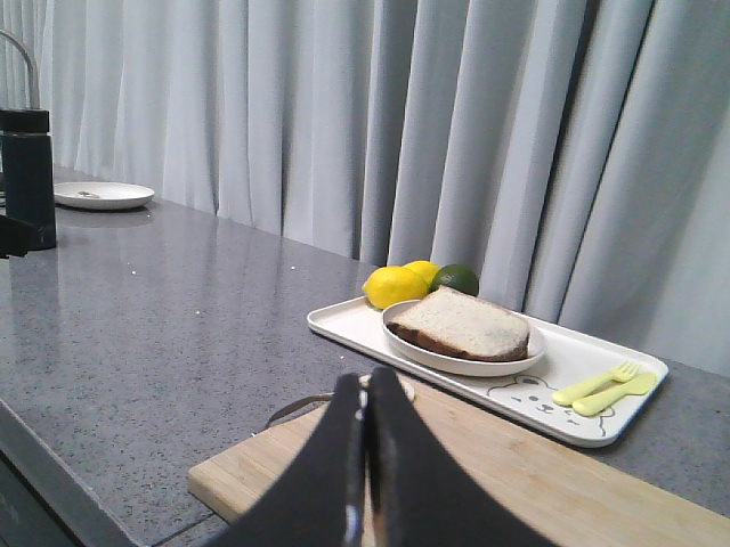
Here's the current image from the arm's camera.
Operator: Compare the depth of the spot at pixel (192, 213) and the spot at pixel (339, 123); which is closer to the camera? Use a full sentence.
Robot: The nearer to the camera, of the spot at pixel (192, 213) and the spot at pixel (339, 123), is the spot at pixel (339, 123).
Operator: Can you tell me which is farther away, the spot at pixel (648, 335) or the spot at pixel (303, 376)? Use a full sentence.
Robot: For the spot at pixel (648, 335) versus the spot at pixel (303, 376), the deeper object is the spot at pixel (648, 335).
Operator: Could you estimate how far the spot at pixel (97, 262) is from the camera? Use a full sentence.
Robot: In camera coordinates, the spot at pixel (97, 262) has a depth of 0.878 m.
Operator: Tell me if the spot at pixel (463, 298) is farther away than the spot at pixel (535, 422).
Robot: yes
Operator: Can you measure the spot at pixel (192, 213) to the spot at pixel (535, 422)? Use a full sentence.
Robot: A string stretched from the spot at pixel (192, 213) to the spot at pixel (535, 422) would measure 0.999 m.
